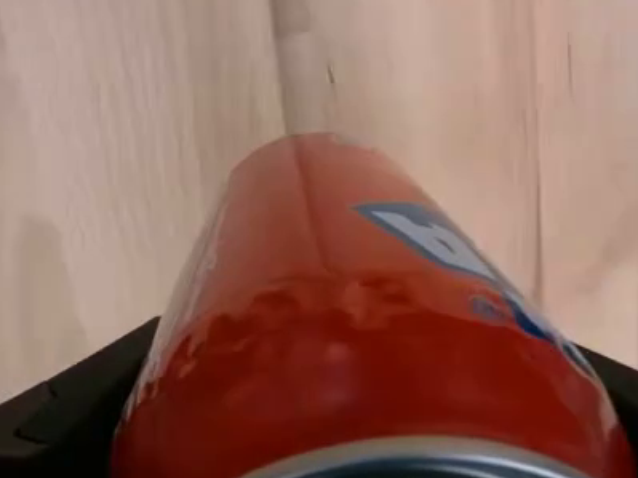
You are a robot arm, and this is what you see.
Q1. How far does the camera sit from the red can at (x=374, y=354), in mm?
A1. 56 mm

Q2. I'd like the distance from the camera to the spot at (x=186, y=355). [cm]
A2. 6.3 cm

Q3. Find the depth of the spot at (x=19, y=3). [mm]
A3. 171 mm

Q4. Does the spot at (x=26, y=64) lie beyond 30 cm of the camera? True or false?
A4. False

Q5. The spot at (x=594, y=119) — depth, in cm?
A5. 22.9 cm

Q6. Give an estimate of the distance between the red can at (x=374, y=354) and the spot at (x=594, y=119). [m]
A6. 0.216 m

